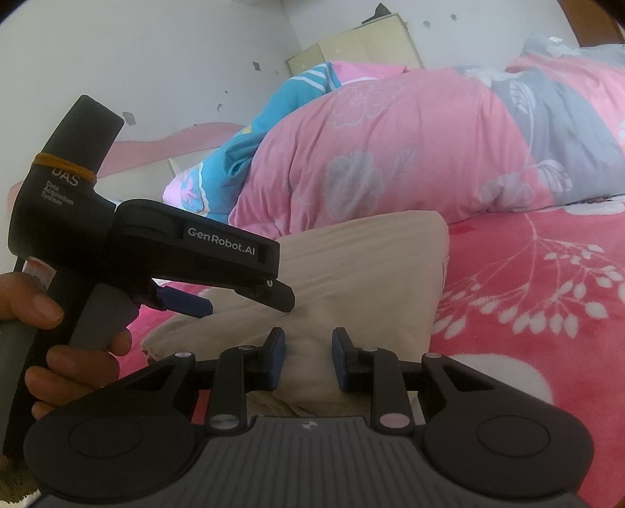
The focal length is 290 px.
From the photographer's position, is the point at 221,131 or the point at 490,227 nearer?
the point at 490,227

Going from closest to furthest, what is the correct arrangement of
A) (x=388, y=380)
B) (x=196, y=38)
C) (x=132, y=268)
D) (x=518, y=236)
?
(x=388, y=380)
(x=132, y=268)
(x=518, y=236)
(x=196, y=38)

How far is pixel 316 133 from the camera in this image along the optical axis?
417 mm

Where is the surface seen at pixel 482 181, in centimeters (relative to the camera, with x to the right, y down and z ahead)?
(23.7, -11.9, 33.8)

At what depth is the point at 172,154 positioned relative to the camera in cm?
125.4

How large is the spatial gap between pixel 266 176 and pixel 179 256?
391 mm

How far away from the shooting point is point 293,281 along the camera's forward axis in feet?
0.77

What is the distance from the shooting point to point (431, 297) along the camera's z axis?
0.588 ft

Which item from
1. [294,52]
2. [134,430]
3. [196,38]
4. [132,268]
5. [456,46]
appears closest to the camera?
[134,430]

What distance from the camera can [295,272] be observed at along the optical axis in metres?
0.25

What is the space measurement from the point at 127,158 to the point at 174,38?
3.396ft

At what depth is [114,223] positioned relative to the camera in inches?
3.86

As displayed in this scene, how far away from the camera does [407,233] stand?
0.26m

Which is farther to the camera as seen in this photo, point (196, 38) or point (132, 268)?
point (196, 38)

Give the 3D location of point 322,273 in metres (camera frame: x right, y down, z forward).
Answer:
(0.010, 0.004, 0.228)

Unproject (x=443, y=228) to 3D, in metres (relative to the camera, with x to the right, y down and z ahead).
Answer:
(0.132, -0.039, 0.266)

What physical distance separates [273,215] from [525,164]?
43.5 centimetres

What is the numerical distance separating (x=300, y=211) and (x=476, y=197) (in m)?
0.28

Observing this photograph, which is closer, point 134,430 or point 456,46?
point 134,430

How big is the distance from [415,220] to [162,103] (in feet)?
5.22

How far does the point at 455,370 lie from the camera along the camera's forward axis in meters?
0.08

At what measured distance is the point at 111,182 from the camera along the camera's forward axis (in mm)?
966

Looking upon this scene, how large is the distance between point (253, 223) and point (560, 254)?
1.646 ft
